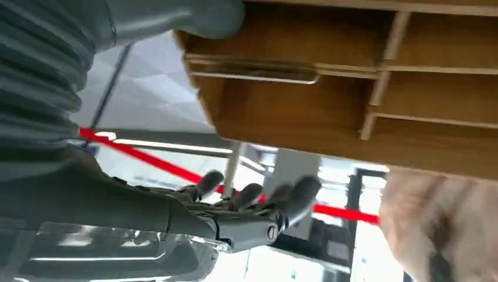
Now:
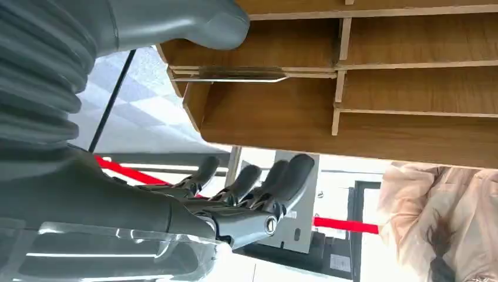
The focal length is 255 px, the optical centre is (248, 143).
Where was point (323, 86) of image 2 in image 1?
[352, 83]
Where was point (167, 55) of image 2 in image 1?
[185, 41]
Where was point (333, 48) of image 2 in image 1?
[376, 45]
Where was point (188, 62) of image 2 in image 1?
[208, 50]
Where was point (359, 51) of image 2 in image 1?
[409, 51]
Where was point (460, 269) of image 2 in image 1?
[459, 266]
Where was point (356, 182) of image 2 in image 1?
[357, 169]
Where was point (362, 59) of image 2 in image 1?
[413, 59]
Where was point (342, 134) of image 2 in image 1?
[372, 140]
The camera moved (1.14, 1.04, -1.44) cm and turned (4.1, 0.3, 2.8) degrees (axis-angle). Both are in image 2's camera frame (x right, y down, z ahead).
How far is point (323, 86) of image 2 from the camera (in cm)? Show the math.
Match in image 1: (352, 83)
Lens distortion: small
With the camera's turn undone = (352, 83) rotated by (-4.1, -0.3, -2.8) degrees = (346, 97)
Shift in x = 346 - 323 = 23 px
Pixels from centre = 346 - 248 = 98 px
Depth = (focal length * move right - pixels from centre * move ahead) / shift = (255 * 1.14 - 98 * (-1.44)) / 23 = (290.7 - (-141.12)) / 23 = 431.82 / 23 = 18.8 cm
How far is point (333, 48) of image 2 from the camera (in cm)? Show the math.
Match in image 1: (376, 45)
Lens distortion: small
With the camera's turn undone = (376, 45) rotated by (-4.1, -0.3, -2.8) degrees = (367, 60)
Shift in x = 367 - 333 = 34 px
Pixels from centre = 367 - 248 = 119 px
Depth = (focal length * move right - pixels from centre * move ahead) / shift = (255 * 1.14 - 119 * (-1.44)) / 34 = (290.7 - (-171.36)) / 34 = 462.06 / 34 = 13.6 cm
